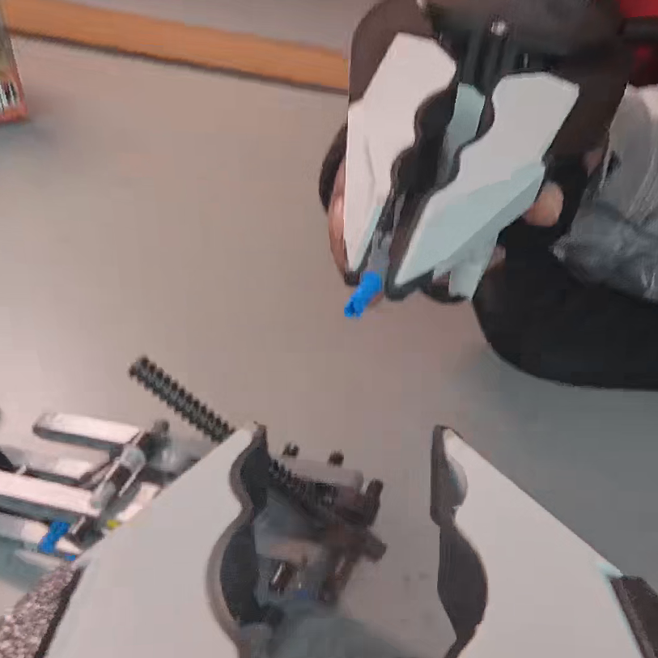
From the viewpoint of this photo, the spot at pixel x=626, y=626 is 7.6 cm away.
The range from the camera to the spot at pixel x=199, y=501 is 10.6 cm.
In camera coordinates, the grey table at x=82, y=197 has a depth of 46.5 cm.
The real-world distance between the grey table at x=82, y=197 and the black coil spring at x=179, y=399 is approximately 32.2 cm.
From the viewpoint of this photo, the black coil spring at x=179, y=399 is 18.1 cm away.
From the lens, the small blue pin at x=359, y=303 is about 18.2 cm away.
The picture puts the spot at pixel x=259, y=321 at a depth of 36.4 cm.
